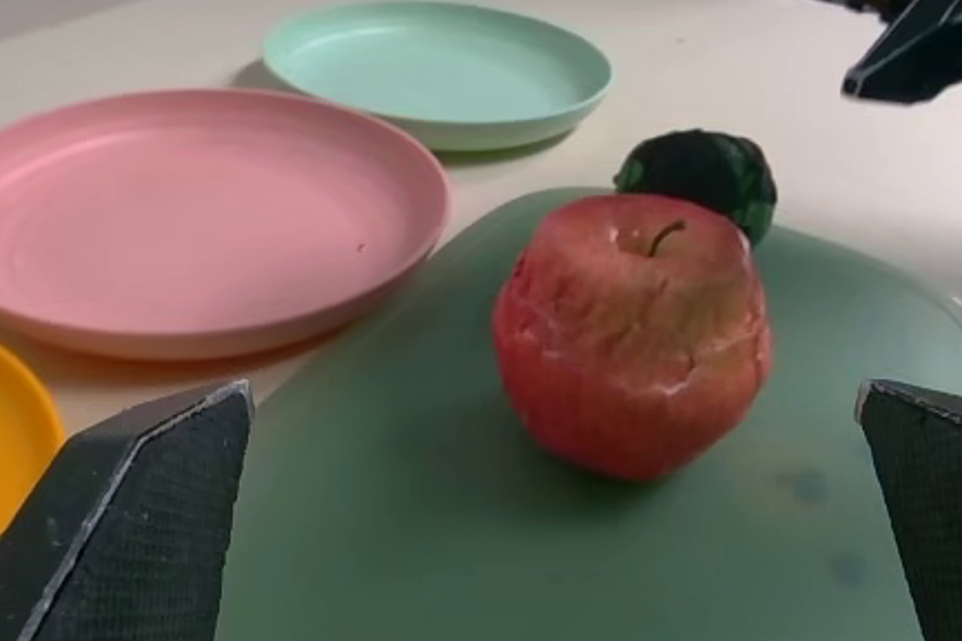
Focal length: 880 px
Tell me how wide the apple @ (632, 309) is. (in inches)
Something like 2.8 in.

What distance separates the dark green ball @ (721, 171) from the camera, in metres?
0.308 m.

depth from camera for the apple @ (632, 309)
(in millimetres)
Approximately 213 mm.

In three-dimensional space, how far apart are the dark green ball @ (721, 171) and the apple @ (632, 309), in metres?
0.118 m or so.

